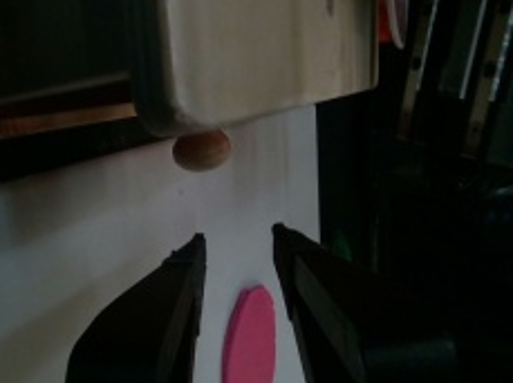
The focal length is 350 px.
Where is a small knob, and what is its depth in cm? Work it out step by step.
Position in the image: (200, 148)
Edges: (176, 158), (228, 145)
Apparent size = √((228 − 176)² + (158 − 145)²) = 54 px
Real size ≈ 2.2 cm
Depth = focal length × real size ÷ apparent size = 350 × 2.2 ÷ 54 = 14.3 cm
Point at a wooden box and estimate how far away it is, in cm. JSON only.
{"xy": [243, 3], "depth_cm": 6.5}
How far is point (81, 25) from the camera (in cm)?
6.9
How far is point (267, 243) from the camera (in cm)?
31.5
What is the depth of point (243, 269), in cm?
28.0
